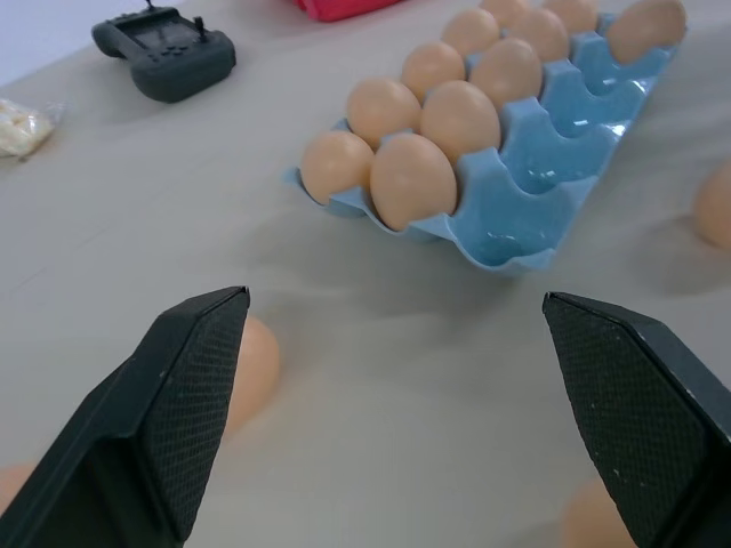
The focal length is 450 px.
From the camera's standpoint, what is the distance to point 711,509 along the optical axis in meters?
0.06

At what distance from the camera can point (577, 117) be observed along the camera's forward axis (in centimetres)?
24.9

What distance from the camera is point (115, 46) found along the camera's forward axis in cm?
44.3

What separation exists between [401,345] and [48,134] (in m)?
0.45

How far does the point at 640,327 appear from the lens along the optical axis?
73mm

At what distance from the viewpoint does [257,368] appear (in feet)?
0.55

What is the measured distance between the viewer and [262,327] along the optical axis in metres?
0.18

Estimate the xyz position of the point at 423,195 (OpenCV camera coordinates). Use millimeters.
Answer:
(26, -37, 206)

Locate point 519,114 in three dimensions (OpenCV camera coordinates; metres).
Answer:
(0.077, -0.081, 0.224)

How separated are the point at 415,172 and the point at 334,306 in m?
0.07

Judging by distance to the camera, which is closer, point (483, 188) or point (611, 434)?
point (611, 434)

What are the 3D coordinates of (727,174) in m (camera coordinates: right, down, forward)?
(0.162, -0.046, 0.200)

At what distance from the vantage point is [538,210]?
0.657 ft

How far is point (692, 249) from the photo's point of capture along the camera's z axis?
19.9 centimetres

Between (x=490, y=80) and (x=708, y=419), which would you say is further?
(x=490, y=80)

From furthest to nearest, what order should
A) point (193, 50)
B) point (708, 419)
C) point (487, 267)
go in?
point (193, 50) > point (487, 267) > point (708, 419)

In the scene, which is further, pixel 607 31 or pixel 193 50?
pixel 193 50

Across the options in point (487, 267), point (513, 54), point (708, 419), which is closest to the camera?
point (708, 419)

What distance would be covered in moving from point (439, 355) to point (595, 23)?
0.27m

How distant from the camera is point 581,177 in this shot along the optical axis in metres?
0.22

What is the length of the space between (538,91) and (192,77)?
31.6cm

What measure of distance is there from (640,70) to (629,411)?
0.932ft

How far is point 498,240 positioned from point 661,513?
5.91 inches
